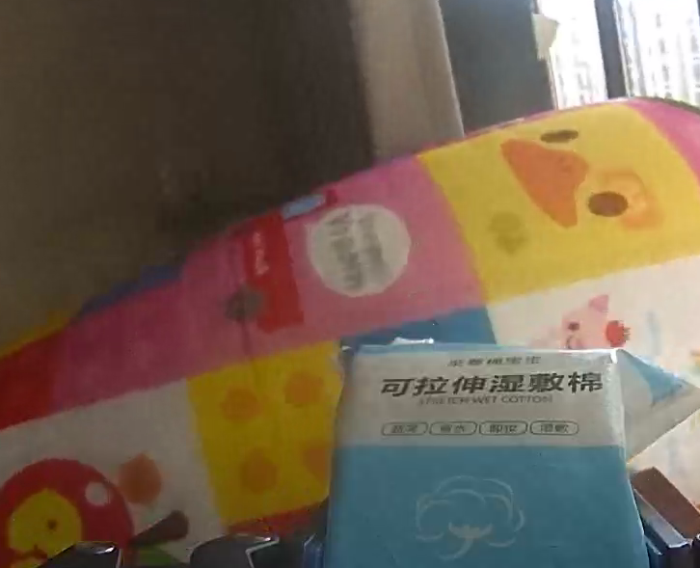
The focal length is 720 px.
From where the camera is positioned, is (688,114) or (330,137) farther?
(330,137)

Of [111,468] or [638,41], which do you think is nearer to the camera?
[111,468]

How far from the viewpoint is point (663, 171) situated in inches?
20.47

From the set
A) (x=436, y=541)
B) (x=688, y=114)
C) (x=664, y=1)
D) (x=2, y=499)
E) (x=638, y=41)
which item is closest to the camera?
(x=436, y=541)

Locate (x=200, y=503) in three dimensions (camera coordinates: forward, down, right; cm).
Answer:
(42.3, 13.2, -9.5)

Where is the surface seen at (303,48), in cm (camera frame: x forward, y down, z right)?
(86.1, -29.0, -6.5)

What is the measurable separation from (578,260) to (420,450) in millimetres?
393

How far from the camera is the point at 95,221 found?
119.2 centimetres

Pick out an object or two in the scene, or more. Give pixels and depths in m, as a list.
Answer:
- colourful play mat (577, 214): 0.500 m

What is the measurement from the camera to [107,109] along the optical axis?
1.169 metres

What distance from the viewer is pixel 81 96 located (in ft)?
3.784

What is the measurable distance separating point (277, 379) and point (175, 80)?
0.886 m

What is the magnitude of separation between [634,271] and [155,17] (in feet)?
3.215

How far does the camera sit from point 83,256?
3.665 ft

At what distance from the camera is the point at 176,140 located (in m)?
1.210

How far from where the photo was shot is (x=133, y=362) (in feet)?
1.520

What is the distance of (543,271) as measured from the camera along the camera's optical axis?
0.483 meters

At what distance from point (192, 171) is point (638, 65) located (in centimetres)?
239.7
